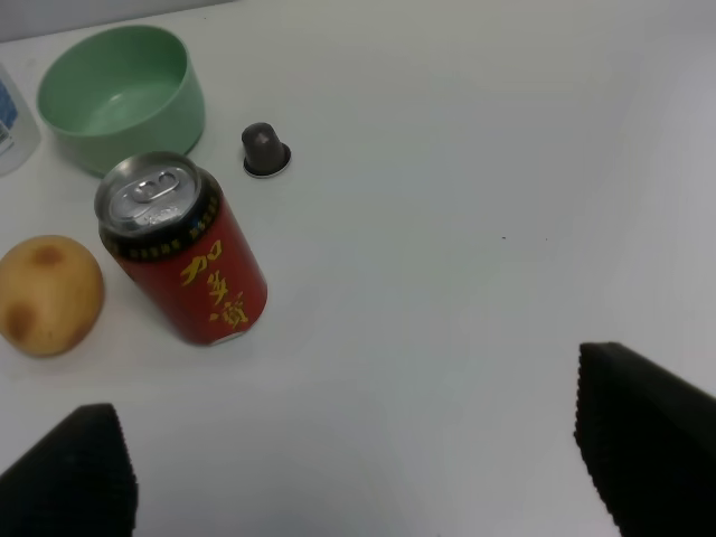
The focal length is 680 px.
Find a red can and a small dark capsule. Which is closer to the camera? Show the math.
Red can: pixel (185, 252), depth ≈ 34.4 cm
Small dark capsule: pixel (265, 149), depth ≈ 48.6 cm
Compare the depths: 34.4 < 48.6
Answer: red can
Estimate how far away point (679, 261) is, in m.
0.41
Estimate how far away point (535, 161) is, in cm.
47.5
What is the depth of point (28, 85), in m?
0.60
